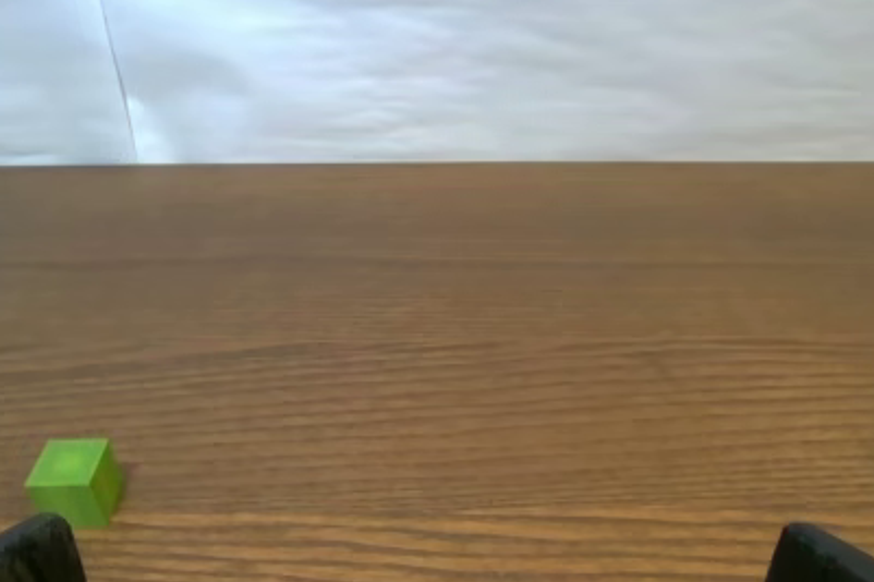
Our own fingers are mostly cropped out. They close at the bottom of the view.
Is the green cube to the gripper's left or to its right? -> Left
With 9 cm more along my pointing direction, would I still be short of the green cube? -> Yes
